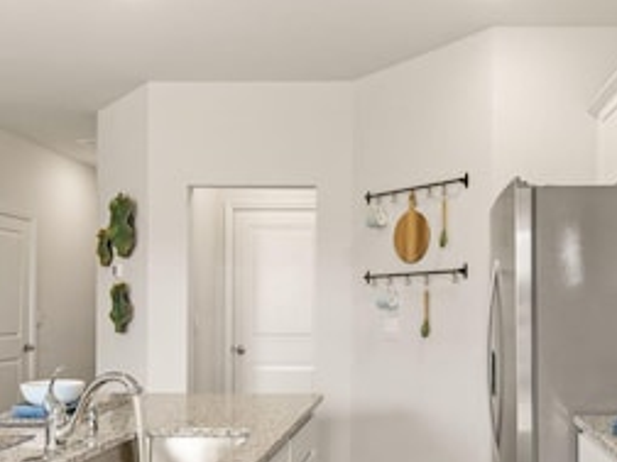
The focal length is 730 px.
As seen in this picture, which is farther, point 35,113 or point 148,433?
point 35,113

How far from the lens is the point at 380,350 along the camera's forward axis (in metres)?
4.29

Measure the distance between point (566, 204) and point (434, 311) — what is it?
163 centimetres

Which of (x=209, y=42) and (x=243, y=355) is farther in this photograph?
(x=243, y=355)

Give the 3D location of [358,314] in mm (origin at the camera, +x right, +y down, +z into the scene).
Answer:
(326, 524, 4482)

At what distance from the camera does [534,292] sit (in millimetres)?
2374

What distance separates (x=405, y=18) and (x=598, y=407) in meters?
2.22

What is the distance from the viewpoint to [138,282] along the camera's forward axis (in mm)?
4952

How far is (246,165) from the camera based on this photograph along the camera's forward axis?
4810mm

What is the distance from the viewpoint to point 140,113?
5053 millimetres

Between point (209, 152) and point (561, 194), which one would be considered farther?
point (209, 152)

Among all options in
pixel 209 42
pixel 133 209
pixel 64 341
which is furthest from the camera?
pixel 64 341

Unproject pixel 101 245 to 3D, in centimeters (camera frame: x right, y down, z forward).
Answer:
(-132, 13, 513)

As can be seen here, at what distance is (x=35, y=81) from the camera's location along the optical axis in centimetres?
503

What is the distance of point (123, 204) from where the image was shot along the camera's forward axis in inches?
197

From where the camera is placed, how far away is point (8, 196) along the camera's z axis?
21.1 feet

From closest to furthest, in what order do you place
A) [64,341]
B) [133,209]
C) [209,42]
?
1. [209,42]
2. [133,209]
3. [64,341]

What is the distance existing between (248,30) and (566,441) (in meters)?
2.69

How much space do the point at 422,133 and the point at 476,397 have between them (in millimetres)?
1514

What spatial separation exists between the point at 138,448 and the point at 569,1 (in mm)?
2703

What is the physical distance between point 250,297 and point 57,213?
2478mm

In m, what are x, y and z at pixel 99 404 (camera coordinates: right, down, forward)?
(-0.79, 0.69, 2.93)

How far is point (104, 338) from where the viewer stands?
5.14 m
